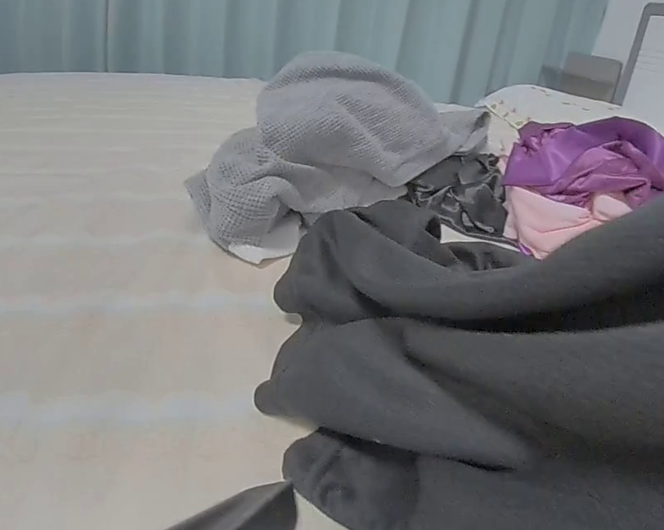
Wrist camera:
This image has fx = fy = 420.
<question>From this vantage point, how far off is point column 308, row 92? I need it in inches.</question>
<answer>13.1</answer>
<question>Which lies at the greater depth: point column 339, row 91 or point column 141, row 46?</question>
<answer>point column 141, row 46</answer>
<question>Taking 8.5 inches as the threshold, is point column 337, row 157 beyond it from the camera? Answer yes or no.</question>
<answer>yes</answer>
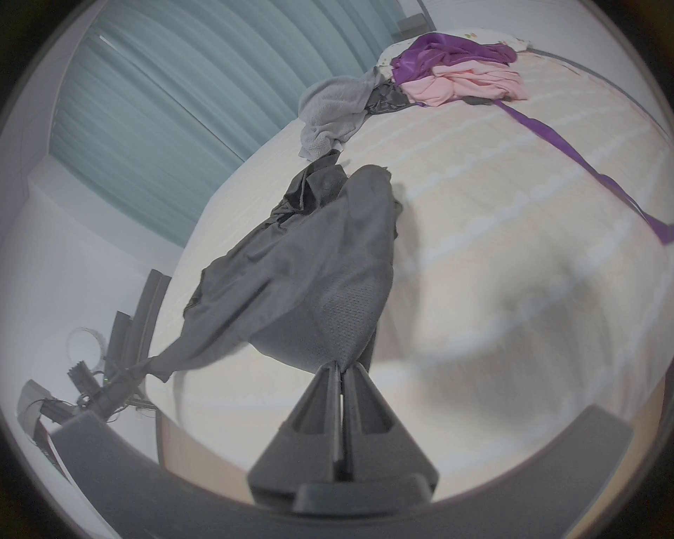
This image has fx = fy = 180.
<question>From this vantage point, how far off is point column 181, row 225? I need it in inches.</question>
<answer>69.8</answer>
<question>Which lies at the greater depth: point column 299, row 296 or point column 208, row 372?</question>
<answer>point column 208, row 372</answer>
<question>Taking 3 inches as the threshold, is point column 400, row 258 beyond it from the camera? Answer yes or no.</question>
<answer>yes</answer>
